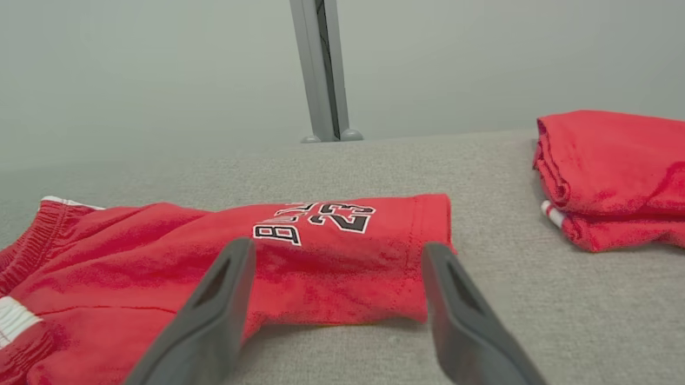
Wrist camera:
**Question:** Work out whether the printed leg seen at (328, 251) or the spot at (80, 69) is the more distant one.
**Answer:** the spot at (80, 69)

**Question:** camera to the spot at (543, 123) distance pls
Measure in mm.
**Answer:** around 356 millimeters

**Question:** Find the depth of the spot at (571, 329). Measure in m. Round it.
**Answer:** around 0.20 meters

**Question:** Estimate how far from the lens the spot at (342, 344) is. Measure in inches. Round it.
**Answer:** around 8 inches

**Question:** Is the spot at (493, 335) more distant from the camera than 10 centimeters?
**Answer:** no

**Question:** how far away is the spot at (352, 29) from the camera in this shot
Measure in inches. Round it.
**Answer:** around 25 inches

